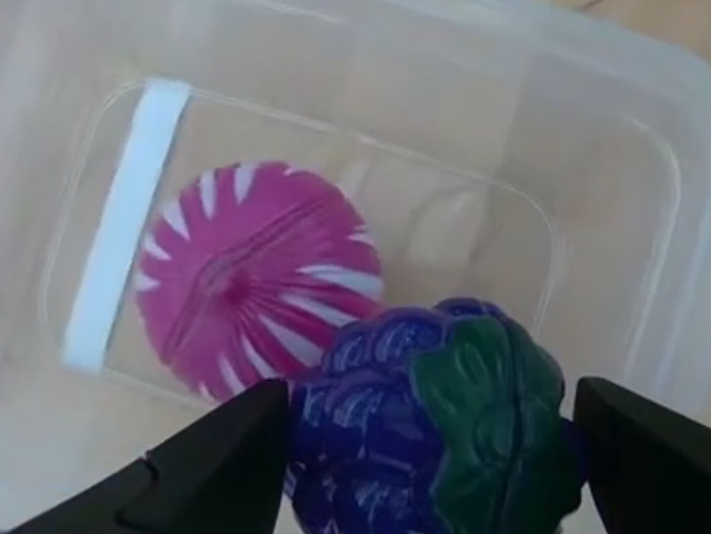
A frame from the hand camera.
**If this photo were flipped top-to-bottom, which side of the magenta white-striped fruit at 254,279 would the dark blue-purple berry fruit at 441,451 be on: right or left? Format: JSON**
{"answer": "right"}

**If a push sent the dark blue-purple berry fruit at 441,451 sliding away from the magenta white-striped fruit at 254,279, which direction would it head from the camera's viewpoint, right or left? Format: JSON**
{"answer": "right"}

